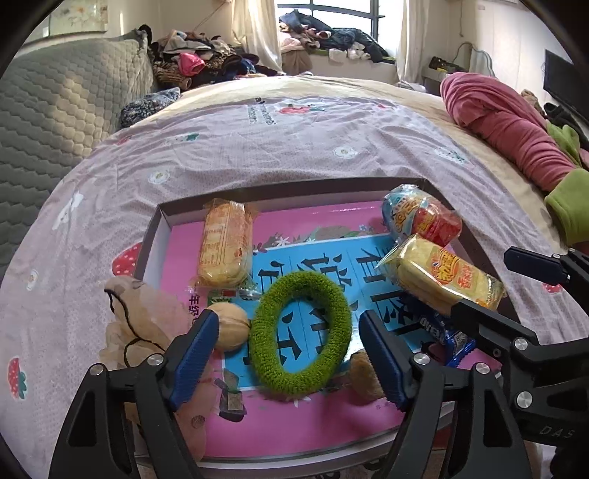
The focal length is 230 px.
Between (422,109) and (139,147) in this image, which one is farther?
(422,109)

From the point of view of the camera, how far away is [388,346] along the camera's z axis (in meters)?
0.083

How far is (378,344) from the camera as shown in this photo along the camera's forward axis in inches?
3.46

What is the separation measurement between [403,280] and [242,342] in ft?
0.376

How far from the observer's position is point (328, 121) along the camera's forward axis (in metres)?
0.393

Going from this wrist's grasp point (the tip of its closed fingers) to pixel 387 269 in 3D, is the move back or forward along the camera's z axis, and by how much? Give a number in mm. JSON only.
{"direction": "forward", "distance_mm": 21}

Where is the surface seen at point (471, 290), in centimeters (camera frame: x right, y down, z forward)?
(11.6, 2.4, 11.1)

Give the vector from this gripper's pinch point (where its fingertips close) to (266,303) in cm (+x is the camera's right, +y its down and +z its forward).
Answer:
(-1.6, 0.0, 1.8)

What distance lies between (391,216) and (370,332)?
12.5 centimetres

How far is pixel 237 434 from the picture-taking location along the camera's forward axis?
107mm

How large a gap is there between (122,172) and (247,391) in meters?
0.406

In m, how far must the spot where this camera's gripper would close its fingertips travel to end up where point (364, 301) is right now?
0.067

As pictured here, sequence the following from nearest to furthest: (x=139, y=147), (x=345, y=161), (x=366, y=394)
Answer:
(x=366, y=394)
(x=345, y=161)
(x=139, y=147)

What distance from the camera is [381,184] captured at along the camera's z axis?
229 mm

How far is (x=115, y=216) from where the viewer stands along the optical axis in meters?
0.235

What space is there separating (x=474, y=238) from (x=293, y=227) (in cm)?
18.3

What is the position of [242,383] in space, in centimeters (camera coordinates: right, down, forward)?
(-3.2, 8.6, 13.0)

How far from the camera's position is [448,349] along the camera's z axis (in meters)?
0.119

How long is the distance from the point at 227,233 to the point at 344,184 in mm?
129

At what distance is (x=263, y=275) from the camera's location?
0.602ft

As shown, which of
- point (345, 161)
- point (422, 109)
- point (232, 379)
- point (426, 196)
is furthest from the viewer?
point (422, 109)

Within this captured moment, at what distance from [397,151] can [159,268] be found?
1.190ft

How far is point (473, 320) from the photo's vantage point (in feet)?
0.319

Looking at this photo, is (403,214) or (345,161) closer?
(403,214)

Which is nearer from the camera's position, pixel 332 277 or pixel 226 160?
pixel 332 277

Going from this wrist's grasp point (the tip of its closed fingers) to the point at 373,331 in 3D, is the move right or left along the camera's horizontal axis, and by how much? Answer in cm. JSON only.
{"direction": "right", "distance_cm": 3.8}

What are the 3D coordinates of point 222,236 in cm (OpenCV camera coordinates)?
(-5.5, -1.2, 17.6)
